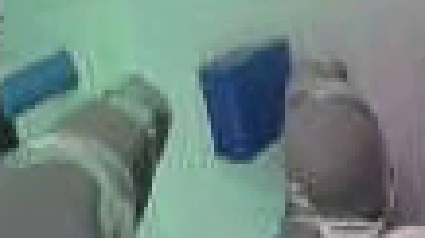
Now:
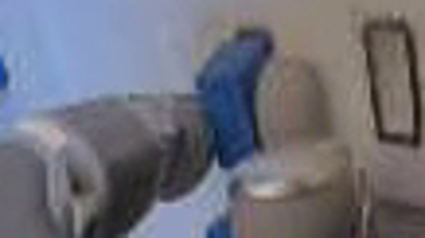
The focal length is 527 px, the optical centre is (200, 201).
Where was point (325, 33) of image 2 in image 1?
[398, 76]
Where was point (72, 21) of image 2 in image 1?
[149, 36]
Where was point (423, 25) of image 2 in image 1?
out of view
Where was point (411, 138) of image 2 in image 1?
out of view
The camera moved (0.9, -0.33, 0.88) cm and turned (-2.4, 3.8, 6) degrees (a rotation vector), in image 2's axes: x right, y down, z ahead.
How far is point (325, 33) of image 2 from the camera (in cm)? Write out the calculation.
Same point in image 1: (398, 76)
Lens distortion: too large to triangulate
Estimated depth ≈ 11.8 cm
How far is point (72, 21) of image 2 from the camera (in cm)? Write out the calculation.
Same point in image 1: (149, 36)
Lens distortion: too large to triangulate
Estimated depth ≈ 19.2 cm
